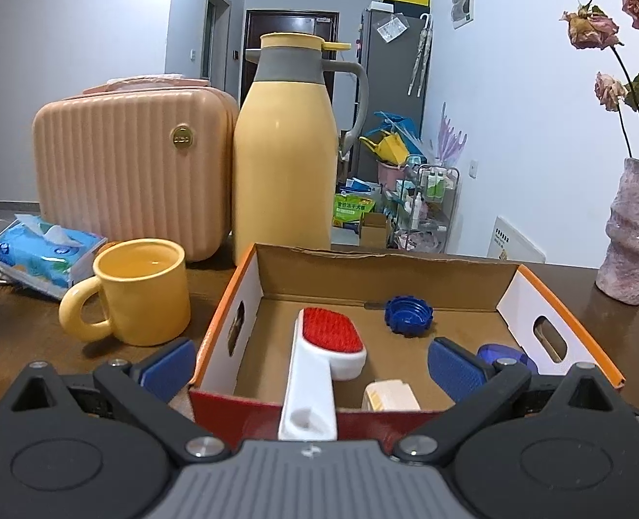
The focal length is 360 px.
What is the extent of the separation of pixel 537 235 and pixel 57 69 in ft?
11.237

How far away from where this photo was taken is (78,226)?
17.25 inches

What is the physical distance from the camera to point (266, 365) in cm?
31.9

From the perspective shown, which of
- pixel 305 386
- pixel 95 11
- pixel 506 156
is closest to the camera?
pixel 305 386

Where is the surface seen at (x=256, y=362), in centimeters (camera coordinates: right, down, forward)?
(-5.7, 9.4, 32.1)

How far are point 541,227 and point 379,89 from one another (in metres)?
2.016

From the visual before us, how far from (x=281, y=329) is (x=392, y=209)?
84.30 inches

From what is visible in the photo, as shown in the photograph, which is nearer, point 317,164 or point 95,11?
point 317,164

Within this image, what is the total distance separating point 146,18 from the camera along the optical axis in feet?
6.597

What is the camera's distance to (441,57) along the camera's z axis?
2.222 metres

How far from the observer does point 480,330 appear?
0.391 m

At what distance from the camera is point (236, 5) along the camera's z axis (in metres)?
3.472

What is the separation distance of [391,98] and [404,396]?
2.861m

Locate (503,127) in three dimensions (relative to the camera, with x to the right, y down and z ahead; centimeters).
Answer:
(81.4, -57.8, 138.9)

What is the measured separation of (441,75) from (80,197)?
2491 millimetres

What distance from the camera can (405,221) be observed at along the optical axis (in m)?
2.151

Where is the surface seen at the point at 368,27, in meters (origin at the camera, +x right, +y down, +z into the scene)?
(0.399, -1.839, 2.452)

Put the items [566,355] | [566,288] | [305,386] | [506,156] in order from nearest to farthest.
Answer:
[305,386], [566,355], [566,288], [506,156]

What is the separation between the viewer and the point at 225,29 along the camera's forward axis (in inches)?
131.95

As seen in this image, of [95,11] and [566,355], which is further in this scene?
[95,11]

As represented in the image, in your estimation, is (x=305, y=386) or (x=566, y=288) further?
(x=566, y=288)

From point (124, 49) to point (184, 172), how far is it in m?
2.572

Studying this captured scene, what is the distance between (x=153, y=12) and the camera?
1.996m
